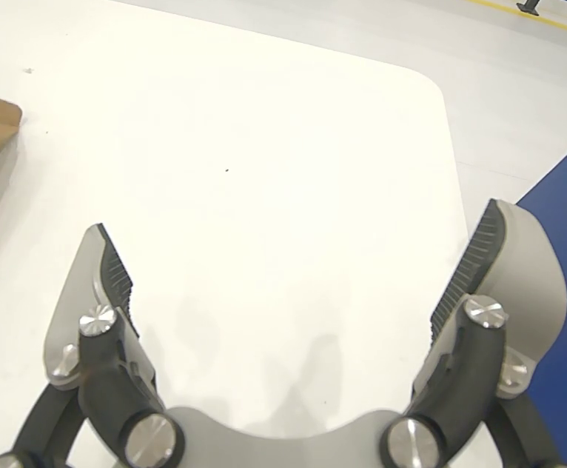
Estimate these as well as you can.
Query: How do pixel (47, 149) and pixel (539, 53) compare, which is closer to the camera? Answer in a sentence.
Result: Pixel (47, 149) is nearer.
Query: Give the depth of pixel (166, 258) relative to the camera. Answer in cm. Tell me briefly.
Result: Roughly 26.9 centimeters.
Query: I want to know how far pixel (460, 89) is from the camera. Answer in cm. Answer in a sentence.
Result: The depth is 176.8 centimeters.
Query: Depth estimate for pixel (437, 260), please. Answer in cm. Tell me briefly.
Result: Maybe 30.4 centimeters.
